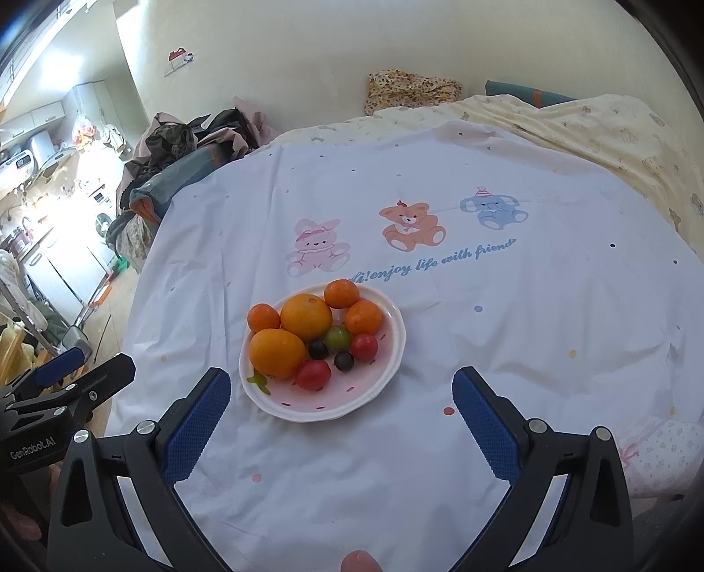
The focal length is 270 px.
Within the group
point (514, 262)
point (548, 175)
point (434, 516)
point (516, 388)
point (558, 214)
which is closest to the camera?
point (434, 516)

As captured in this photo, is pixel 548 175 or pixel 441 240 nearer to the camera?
pixel 441 240

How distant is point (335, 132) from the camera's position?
0.943 metres

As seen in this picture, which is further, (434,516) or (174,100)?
(174,100)

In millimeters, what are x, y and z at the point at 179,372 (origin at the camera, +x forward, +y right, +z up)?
(305, -216, -107)

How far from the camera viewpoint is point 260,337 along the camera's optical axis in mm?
285

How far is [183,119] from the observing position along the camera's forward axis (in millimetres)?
1216

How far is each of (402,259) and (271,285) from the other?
206 mm

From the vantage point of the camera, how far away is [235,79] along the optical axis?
3.704ft

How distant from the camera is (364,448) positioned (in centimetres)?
21.5

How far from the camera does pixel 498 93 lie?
0.931 m

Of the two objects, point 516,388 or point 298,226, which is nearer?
point 516,388

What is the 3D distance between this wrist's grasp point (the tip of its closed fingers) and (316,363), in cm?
16.2

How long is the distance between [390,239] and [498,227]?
0.612ft

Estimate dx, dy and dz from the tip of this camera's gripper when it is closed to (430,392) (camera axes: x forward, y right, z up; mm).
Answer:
(114, 87, -61)

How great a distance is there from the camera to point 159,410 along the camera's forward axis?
10.46 inches

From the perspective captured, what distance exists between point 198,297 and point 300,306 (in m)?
0.216

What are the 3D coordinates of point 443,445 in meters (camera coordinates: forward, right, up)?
(0.195, 0.088, -0.131)

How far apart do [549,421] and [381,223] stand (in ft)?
1.298

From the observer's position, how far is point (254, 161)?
0.767 m

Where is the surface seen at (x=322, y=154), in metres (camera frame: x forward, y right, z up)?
(0.779, -0.060, 0.436)

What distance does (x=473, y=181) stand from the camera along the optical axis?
1.637 feet

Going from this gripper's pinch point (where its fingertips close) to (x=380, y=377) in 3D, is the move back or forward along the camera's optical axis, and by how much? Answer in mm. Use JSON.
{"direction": "forward", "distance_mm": 128}

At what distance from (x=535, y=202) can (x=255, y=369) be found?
0.554 meters

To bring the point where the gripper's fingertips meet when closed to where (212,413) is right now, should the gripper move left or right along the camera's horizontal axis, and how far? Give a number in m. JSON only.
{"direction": "left", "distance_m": 0.052}

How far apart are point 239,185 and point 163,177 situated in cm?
22.8

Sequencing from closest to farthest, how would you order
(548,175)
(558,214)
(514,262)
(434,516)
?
1. (434,516)
2. (514,262)
3. (558,214)
4. (548,175)
